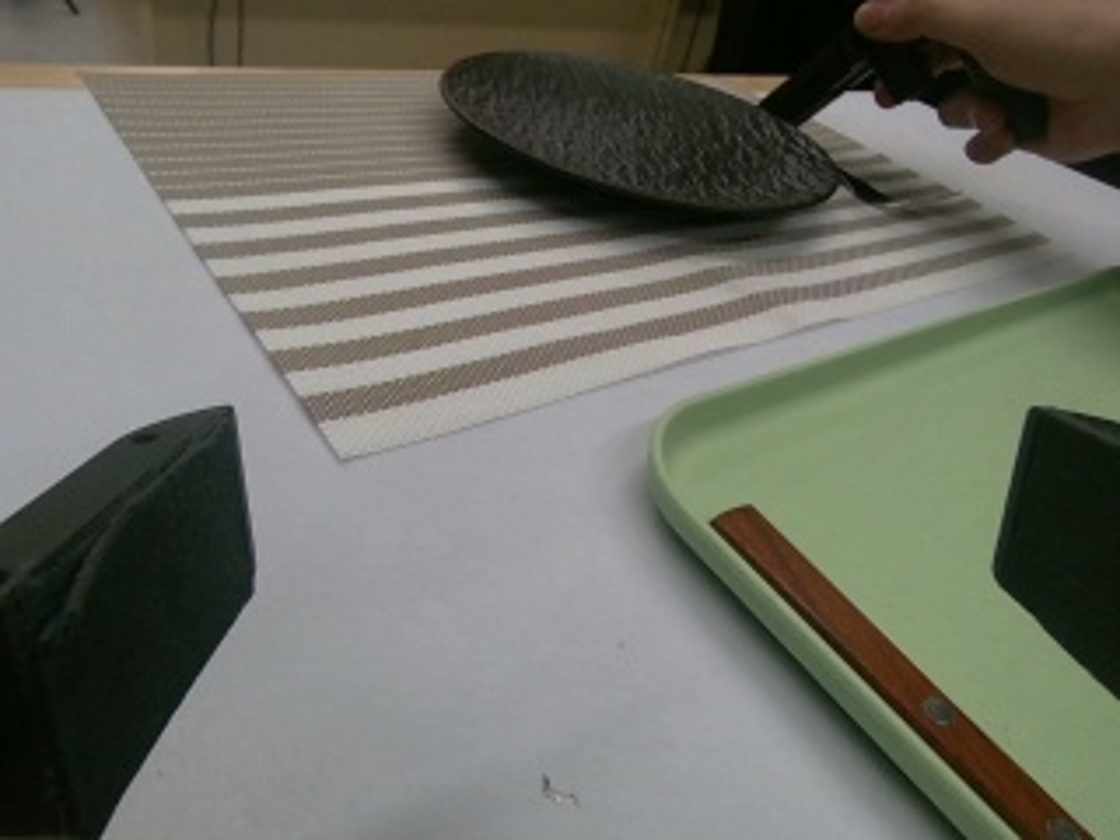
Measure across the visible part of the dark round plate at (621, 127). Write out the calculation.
Physical size ≈ 20.3 cm
Edges: (442, 80), (834, 184)
Apparent size = √((834 − 442)² + (184 − 80)²) = 406 px
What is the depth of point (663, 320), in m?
0.281
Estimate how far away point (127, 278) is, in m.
0.235
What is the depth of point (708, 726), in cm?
15.5
